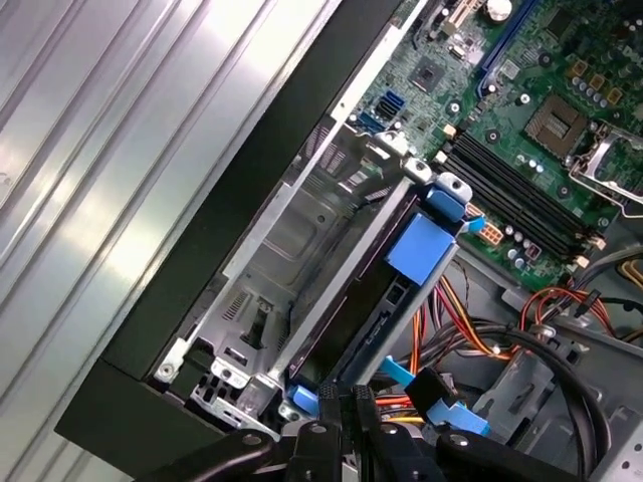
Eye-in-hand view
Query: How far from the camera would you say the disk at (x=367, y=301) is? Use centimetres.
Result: 17.8 centimetres
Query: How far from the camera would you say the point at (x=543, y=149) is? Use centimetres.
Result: 31.9 centimetres
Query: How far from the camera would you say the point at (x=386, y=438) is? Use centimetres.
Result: 10.1 centimetres
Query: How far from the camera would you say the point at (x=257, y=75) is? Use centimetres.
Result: 31.9 centimetres
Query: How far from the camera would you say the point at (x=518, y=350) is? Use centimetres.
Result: 28.3 centimetres
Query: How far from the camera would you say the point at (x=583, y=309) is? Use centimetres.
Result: 28.9 centimetres
